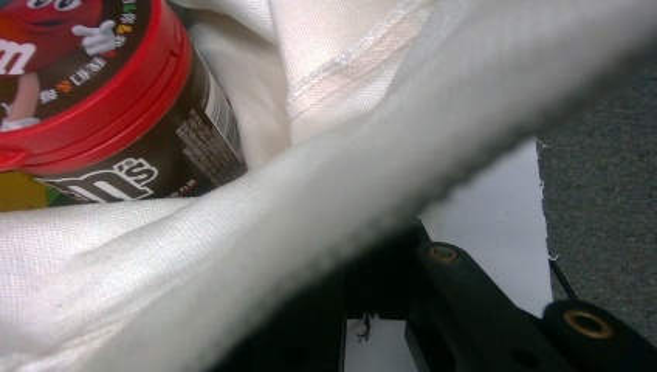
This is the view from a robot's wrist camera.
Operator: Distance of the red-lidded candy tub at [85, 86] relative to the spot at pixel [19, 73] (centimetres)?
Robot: 1.8 centimetres
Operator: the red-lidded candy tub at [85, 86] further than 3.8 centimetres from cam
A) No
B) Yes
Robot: B
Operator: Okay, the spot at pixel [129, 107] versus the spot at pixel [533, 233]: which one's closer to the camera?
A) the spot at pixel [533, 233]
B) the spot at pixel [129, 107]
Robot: B
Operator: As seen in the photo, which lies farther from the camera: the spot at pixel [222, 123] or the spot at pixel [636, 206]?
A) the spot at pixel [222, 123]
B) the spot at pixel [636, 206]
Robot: B
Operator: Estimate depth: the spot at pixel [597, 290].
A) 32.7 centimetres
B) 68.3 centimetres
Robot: B
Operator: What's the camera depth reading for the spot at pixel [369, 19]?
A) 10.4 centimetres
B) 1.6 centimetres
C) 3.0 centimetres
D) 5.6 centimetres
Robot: A
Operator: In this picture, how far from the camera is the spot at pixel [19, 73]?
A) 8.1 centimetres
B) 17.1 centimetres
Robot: A
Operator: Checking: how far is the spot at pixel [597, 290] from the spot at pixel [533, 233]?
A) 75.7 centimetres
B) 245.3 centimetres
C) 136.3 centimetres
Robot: A
